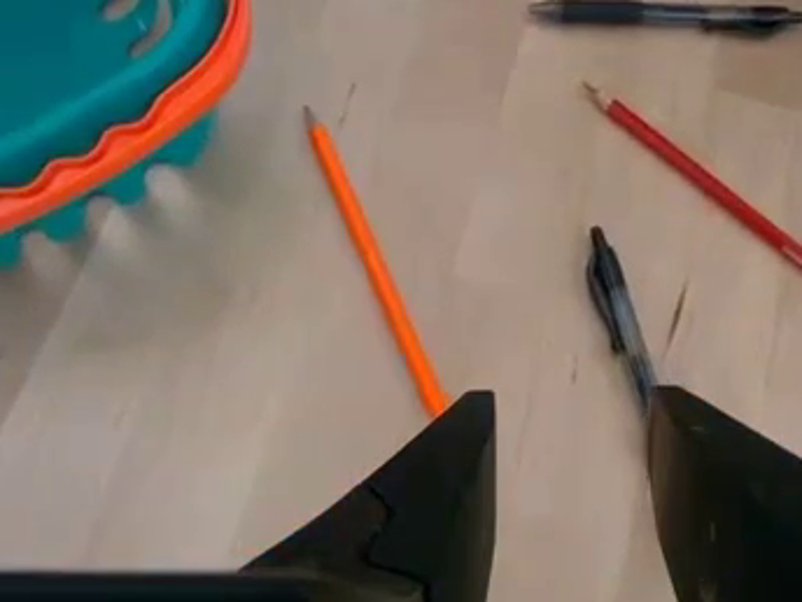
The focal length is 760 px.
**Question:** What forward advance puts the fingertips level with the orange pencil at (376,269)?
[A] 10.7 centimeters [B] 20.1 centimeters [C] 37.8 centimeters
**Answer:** B

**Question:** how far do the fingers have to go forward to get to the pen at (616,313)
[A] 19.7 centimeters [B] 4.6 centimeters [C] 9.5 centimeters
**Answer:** A

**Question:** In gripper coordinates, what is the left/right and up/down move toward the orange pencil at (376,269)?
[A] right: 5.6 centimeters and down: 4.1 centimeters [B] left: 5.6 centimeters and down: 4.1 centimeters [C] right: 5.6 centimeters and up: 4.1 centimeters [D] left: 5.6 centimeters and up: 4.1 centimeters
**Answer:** B

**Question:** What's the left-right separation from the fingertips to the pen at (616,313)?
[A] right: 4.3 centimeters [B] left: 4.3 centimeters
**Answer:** A

